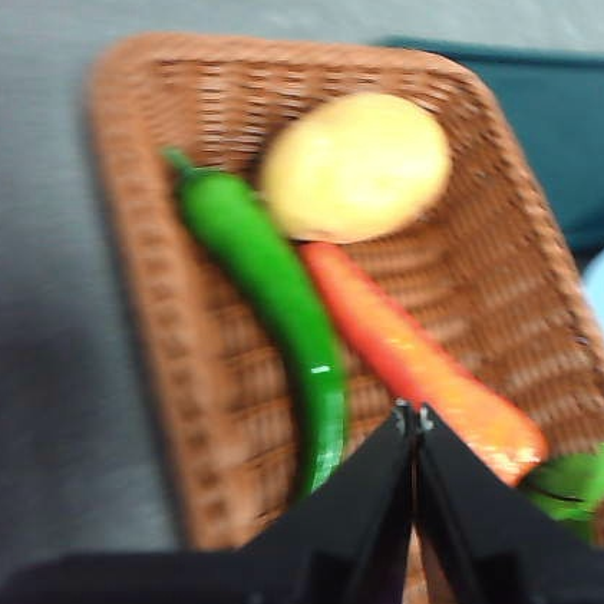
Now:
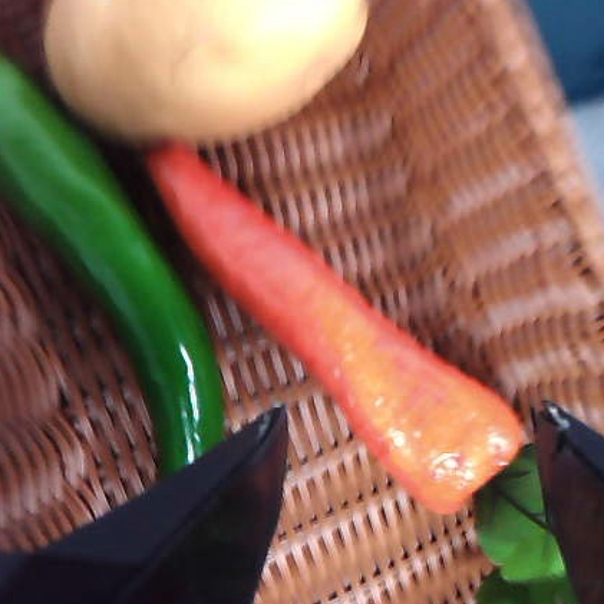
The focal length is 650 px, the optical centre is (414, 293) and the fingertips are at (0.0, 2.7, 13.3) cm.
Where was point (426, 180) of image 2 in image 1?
[465, 287]
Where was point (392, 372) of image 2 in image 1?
[464, 394]
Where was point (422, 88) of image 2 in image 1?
[466, 228]
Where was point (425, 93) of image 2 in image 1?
[468, 232]
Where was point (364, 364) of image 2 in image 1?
[447, 387]
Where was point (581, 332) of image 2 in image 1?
[581, 383]
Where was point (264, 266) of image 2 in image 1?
[382, 320]
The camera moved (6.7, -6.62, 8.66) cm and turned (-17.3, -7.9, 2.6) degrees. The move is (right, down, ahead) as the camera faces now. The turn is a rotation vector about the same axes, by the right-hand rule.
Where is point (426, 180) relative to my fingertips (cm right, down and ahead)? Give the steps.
In image 1: (465, 287)
Lens distortion: small
Corrected for the turn = (465, 287) rotated by (17.3, 7.9, -2.6) degrees = (557, 77)
Shift in x = 557 - 426 = 131 px
Pixels from centre = 557 - 414 = 143 px
Depth = (focal length * move right - pixels from centre * move ahead) / shift = (650 * 6.7 - 143 * 8.66) / 131 = (4355 - 1238.38) / 131 = 3116.62 / 131 = 23.8 cm
Right of the camera = (x - centre x) * depth / focal length = (426 - 414) * 23.8 / 650 = 0.4 cm
Down from the camera = (y - centre y) * depth / focal length = (180 - 293) * 23.8 / 650 = -4.1 cm
From the fingertips = (right, down, depth) - fingertips = (0.4, -4.1, 23.8) - (0.0, 2.7, 13.3) = (0.4, -6.8, 10.5) cm
Between the fingers? no
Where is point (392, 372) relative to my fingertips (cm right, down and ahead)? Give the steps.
In image 1: (464, 394)
Lens distortion: small
Corrected for the turn = (464, 394) rotated by (17.3, 7.9, -2.6) degrees = (556, 191)
Shift in y = 191 - 372 = -181 px
Pixels from centre = 191 - 293 = -102 px
Depth = (focal length * move down - pixels from centre * move ahead) / shift = (650 * (-6.62) - (-102) * 8.66) / (-181) = (-4303 - (-883.32)) / (-181) = -3419.68 / (-181) = 18.9 cm
Right of the camera = (x - centre x) * depth / focal length = (392 - 414) * 18.9 / 650 = -0.6 cm
Down from the camera = (y - centre y) * depth / focal length = (372 - 293) * 18.9 / 650 = 2.3 cm
From the fingertips = (right, down, depth) - fingertips = (-0.6, 2.3, 18.9) - (0.0, 2.7, 13.3) = (-0.6, -0.4, 5.6) cm
Between the fingers? no
